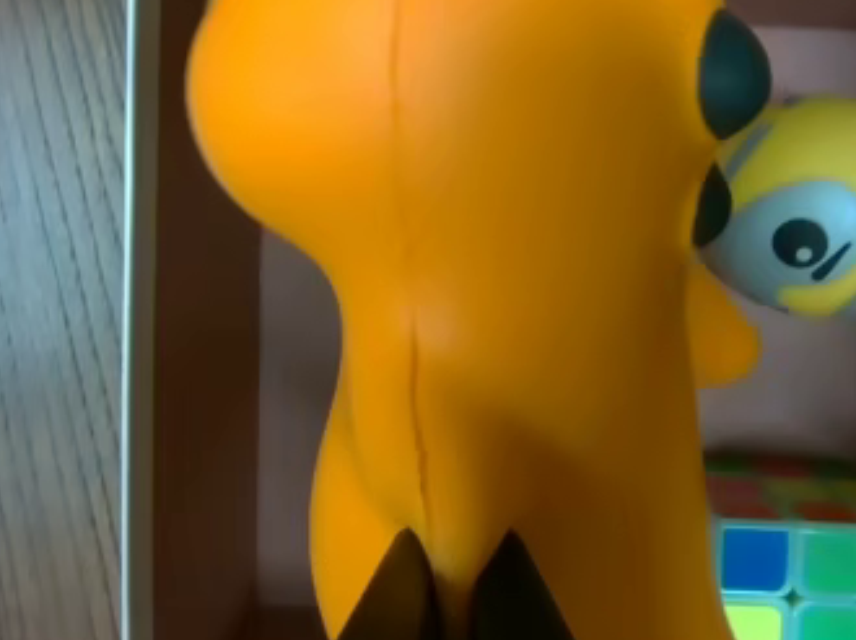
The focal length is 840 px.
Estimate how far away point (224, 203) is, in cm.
22.5
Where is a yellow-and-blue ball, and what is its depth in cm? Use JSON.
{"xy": [823, 247], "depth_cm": 19.6}
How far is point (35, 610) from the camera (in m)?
0.277
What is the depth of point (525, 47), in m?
0.078
